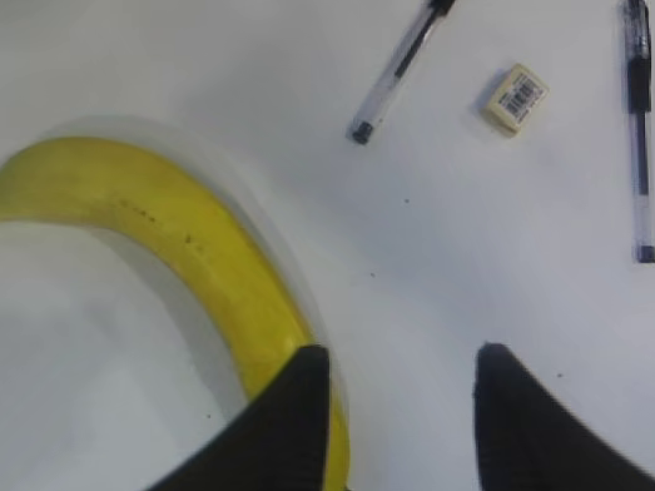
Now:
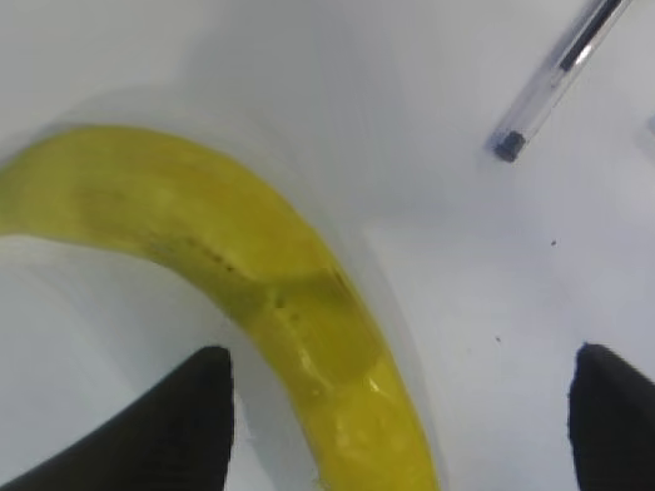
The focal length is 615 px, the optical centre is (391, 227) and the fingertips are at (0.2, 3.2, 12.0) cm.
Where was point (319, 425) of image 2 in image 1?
[228, 324]
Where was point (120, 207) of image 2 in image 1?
[78, 187]
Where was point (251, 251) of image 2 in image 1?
[167, 207]
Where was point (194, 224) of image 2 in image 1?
[128, 193]
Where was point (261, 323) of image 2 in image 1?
[178, 255]
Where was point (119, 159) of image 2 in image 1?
[75, 157]
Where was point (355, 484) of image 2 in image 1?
[256, 362]
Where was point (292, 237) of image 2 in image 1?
[196, 197]
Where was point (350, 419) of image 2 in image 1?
[247, 314]
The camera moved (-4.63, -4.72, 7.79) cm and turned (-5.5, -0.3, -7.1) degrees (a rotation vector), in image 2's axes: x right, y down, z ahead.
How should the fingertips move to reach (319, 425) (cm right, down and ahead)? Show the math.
Same point in image 1: (228, 324)
Lens distortion: small
With the camera's turn undone = (228, 324) rotated by (5.5, 0.3, 7.1) degrees = (226, 244)
Disparity in y = 244 - 425 = -181 px
Pixels from centre = 244 - 227 = 17 px
Depth = (focal length · move down - pixels from centre · move ahead) / disparity = (615 · (-4.72) - 17 · 7.79) / (-181) = (-2902.8 - 132.43) / (-181) = -3035.23 / (-181) = 16.8 cm
Right of the camera = (x - centre x) · depth / focal length = (319 - 391) · 16.8 / 615 = -2.0 cm
Down from the camera = (y - centre y) · depth / focal length = (425 - 227) · 16.8 / 615 = 5.4 cm
Offset = (right, down, depth) - fingertips = (-2.0, 5.4, 16.8) - (0.2, 3.2, 12.0) = (-2.2, 2.2, 4.8) cm
Between the fingers? no
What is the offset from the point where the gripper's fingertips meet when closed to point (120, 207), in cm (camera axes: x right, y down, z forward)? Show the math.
Same point in image 1: (78, 187)
Lens distortion: small
With the camera's turn undone = (78, 187) rotated by (5.5, 0.3, 7.1) degrees = (89, 89)
Disparity in y = 89 - 207 = -118 px
Pixels from centre = 89 - 227 = -138 px
Depth = (focal length · move down - pixels from centre · move ahead) / disparity = (615 · (-4.72) - (-138) · 7.79) / (-118) = (-2902.8 - (-1075.02)) / (-118) = -1827.78 / (-118) = 15.5 cm
Right of the camera = (x - centre x) · depth / focal length = (120 - 391) · 15.5 / 615 = -6.8 cm
Down from the camera = (y - centre y) · depth / focal length = (207 - 227) · 15.5 / 615 = -0.5 cm
Offset = (right, down, depth) - fingertips = (-6.8, -0.5, 15.5) - (0.2, 3.2, 12.0) = (-7.0, -3.7, 3.5) cm
Between the fingers? no
